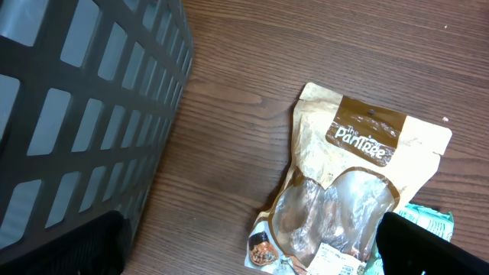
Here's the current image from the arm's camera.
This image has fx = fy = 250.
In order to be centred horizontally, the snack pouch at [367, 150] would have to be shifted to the left.
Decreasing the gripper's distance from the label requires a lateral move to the right.
